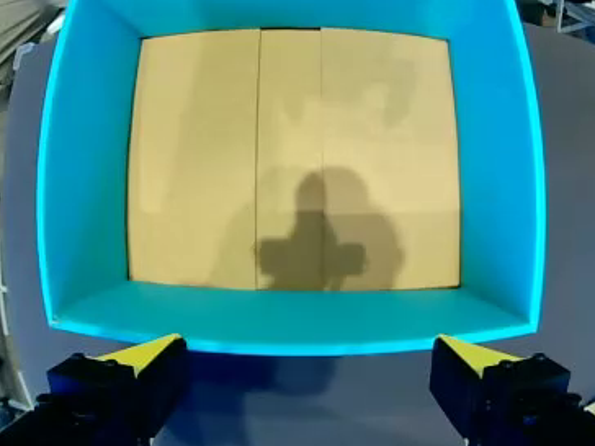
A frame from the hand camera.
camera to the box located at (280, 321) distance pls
0.253 meters.
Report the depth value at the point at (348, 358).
0.348 meters.
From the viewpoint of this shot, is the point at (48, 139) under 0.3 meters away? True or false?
True.
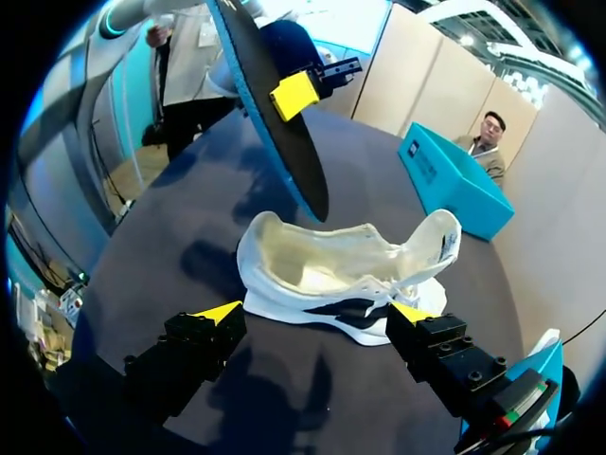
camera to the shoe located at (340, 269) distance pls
0.228 meters.
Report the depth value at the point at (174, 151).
0.756 meters.
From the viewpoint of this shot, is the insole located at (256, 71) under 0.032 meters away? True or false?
False.
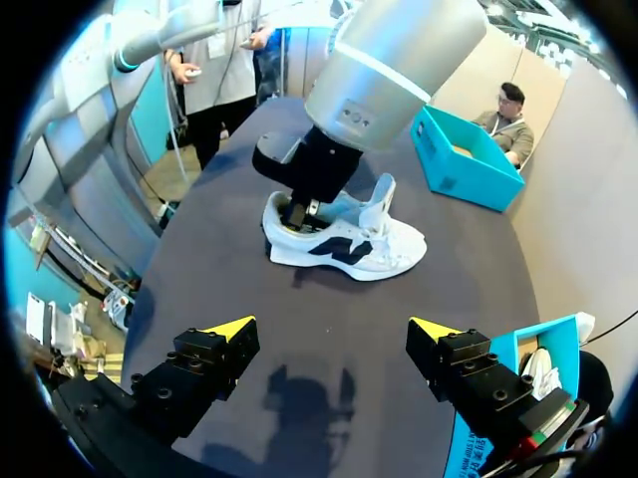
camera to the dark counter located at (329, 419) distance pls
0.234 meters.
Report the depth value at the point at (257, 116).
0.692 meters.
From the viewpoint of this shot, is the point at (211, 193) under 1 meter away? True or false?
True.
